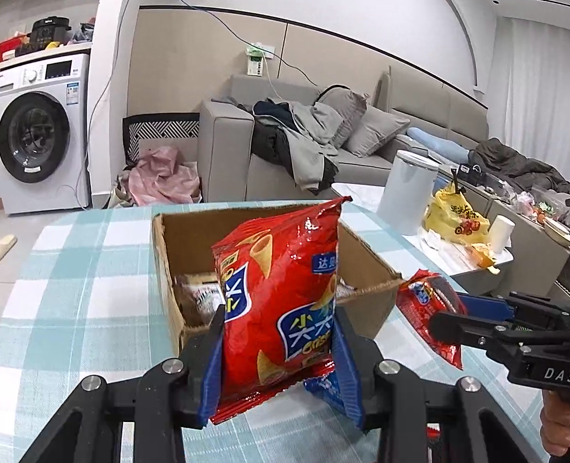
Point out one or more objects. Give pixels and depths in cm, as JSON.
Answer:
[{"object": "red chip bag", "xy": [278, 292], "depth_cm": 9.9}, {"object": "open cardboard box", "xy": [374, 315], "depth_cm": 25.0}]

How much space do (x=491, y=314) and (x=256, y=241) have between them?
0.639 ft

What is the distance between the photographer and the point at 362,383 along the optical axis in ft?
0.244

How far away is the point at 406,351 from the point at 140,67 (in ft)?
6.686

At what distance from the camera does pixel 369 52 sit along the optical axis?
1961 mm

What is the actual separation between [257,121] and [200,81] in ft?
2.213

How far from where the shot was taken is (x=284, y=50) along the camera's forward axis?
1.751 metres

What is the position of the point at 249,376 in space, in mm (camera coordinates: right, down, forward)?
(-13, 53, 93)

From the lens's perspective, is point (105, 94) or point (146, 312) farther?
point (105, 94)

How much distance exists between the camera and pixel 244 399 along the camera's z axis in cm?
9.7

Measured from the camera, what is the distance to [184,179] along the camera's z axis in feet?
5.361

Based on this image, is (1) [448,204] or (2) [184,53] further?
(2) [184,53]

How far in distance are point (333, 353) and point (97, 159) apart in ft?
5.133

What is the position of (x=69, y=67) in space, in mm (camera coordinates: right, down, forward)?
(-1034, -807, 877)

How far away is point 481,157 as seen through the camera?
1.833 meters

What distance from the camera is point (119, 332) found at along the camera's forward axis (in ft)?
0.816

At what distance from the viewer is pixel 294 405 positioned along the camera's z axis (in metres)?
0.219

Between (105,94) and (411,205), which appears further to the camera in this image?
(105,94)
